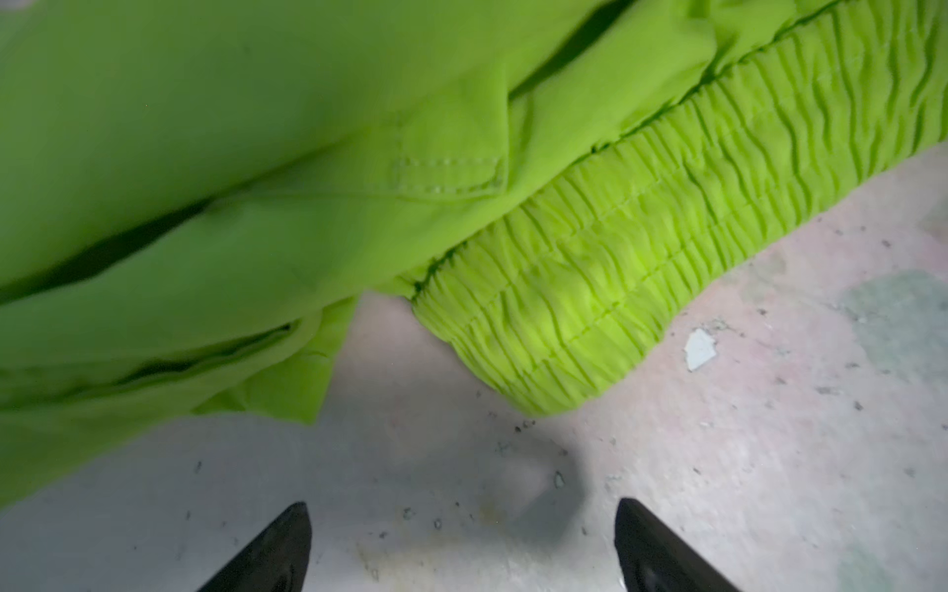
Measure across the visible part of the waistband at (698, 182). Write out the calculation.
Real size ≈ 4.7 cm
Edges: (653, 119), (750, 256)
Size in the image = √((750 − 653)² + (256 − 119)²) = 168 px
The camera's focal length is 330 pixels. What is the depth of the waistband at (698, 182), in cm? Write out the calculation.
Depth = focal length × real size ÷ size in the image = 330 × 4.7 ÷ 168 = 9.2 cm
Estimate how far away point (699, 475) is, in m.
0.108
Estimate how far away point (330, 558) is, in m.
0.115
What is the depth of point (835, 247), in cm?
10.7
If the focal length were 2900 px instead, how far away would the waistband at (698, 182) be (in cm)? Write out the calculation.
Depth = focal length × real size ÷ size in the image = 2900 × 4.7 ÷ 168 = 81.1 cm
